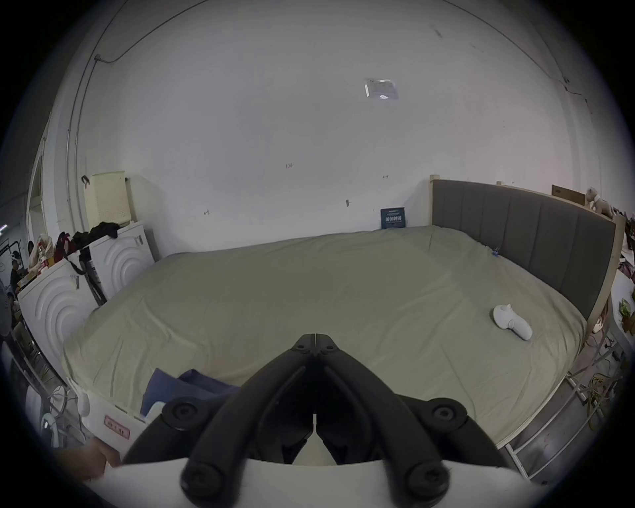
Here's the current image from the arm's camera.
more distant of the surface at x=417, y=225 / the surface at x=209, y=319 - the surface at x=417, y=225
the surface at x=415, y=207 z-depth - 46.3in
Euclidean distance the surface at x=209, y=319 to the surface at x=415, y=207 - 52.3in
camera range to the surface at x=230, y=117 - 36.8in
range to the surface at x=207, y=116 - 36.0in
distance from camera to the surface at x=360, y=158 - 42.0in
